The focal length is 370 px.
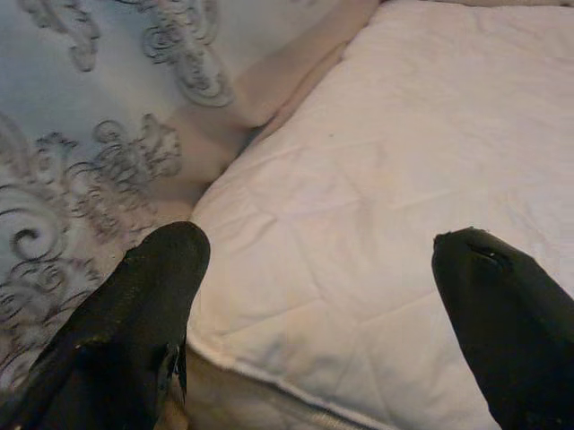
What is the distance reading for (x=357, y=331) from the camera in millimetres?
286

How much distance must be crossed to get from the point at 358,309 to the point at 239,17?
35.0 centimetres

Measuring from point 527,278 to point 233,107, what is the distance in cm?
41.0

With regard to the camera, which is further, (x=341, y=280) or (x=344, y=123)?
(x=344, y=123)

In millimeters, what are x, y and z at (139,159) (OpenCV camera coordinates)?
(-132, -51, 323)

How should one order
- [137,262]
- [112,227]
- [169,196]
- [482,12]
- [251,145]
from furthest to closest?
[482,12]
[251,145]
[169,196]
[112,227]
[137,262]

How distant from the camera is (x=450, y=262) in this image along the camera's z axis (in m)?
0.091

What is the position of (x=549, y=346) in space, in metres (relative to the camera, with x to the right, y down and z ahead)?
(0.043, 0.021, 0.061)

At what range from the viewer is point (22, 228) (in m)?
0.228

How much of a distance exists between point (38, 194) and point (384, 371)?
0.269m

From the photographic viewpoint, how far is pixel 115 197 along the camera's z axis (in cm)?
29.9

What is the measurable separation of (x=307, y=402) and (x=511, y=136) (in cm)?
41.5

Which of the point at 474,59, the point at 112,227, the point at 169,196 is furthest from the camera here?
the point at 474,59

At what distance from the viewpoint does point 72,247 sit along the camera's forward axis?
0.842 feet

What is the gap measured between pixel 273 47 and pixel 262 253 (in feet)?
1.040

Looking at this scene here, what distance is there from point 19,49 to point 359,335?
300 millimetres

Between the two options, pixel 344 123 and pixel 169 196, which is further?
pixel 344 123

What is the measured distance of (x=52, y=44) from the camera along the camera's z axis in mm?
242

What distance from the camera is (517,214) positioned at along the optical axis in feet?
1.193

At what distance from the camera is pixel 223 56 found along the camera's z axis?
40.7cm

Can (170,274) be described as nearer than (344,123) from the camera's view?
Yes

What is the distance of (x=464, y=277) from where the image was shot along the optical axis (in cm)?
8.5

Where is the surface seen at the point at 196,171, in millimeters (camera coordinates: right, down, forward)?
(-100, -49, 397)
